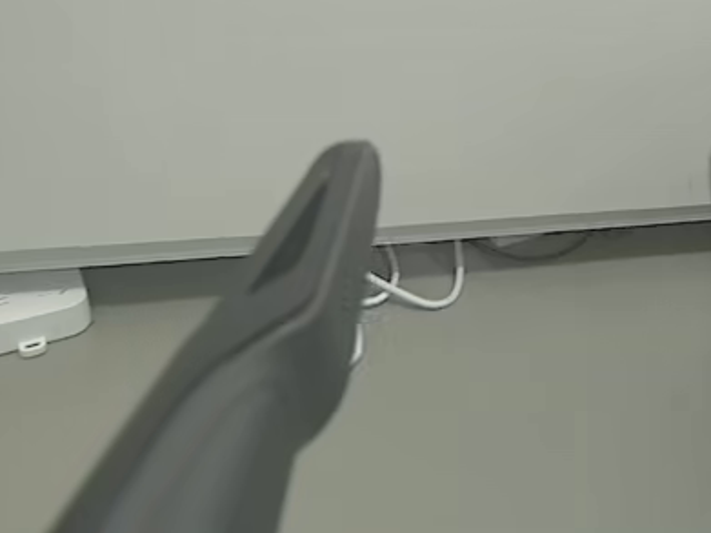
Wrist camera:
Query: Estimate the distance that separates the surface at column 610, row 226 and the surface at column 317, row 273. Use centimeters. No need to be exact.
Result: 81
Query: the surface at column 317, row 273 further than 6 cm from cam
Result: Yes
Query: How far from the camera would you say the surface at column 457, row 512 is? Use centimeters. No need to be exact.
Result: 70
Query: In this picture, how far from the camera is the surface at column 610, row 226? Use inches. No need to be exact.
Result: 34
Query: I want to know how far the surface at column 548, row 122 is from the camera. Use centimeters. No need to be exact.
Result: 77
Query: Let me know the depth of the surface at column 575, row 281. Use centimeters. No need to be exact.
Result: 89
